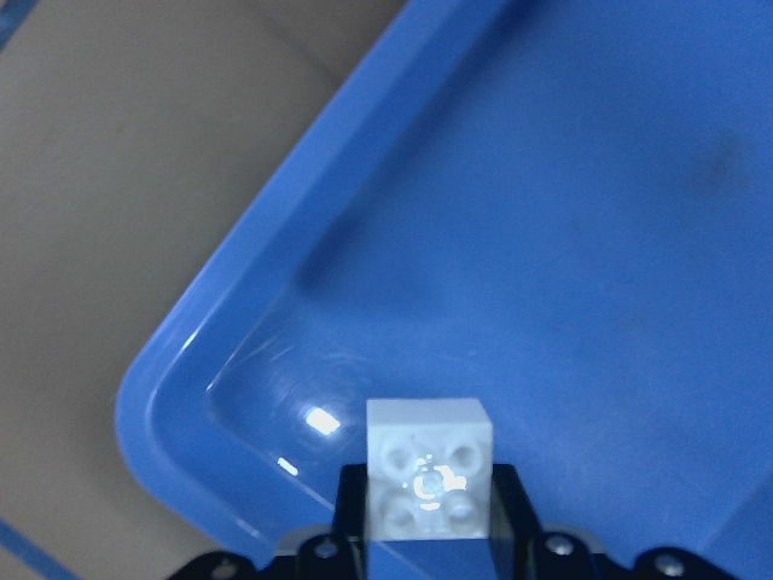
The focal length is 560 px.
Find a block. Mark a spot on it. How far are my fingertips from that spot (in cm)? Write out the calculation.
Where the fingertips would meet: pixel (433, 493), depth: about 16.0 cm
Block: pixel (430, 446), depth: about 14.4 cm
Ahead = object depth - fingertip depth = 14.4 - 16.0 = -1.6 cm
Right of the fingertips: about -0.2 cm
Down from the fingertips: about -1.8 cm
Distance = sqrt(ahead^2 + right^2 + down^2) = sqrt((-1.6)^2 + (-0.2)^2 + (-1.8)^2) = 2.4 cm
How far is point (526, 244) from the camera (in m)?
0.231
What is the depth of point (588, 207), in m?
0.229
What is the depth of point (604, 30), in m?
0.223
